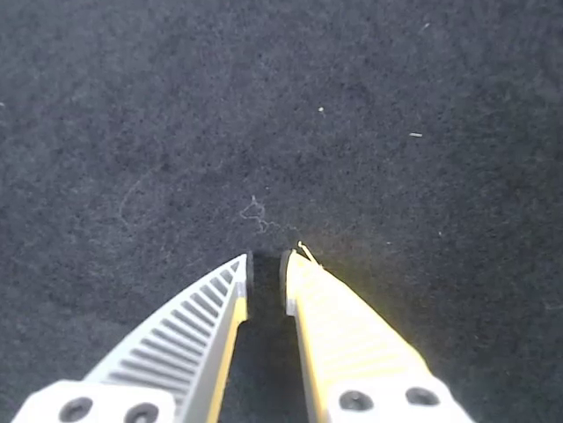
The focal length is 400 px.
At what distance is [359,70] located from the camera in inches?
4.58

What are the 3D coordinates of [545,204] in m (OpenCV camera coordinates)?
(0.080, -0.003, 0.121)

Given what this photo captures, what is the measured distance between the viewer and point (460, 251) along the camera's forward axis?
124 mm

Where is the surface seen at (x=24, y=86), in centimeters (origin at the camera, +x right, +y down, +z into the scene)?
(-7.7, -3.8, 12.0)

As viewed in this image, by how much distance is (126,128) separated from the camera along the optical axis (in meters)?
0.121

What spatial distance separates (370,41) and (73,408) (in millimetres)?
113

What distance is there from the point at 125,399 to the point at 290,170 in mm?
75

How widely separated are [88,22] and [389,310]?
0.415 ft

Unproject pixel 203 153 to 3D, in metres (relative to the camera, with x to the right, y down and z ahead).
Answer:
(-0.024, -0.018, 0.121)

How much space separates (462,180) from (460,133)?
14mm

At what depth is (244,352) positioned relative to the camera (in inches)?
5.16

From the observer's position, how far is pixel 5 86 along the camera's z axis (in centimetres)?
12.0

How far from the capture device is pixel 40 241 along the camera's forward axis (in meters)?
0.128

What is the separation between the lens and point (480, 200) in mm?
121

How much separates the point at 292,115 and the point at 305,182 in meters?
0.021

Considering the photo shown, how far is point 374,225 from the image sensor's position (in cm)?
12.3

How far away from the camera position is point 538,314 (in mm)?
126

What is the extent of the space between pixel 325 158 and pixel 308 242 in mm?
27
